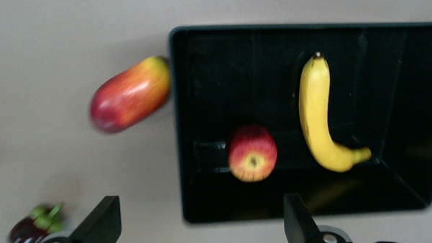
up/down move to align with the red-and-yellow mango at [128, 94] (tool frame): Up: 48 mm
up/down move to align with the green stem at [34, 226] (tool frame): Down: 146 mm
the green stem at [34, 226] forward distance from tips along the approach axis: 223 mm
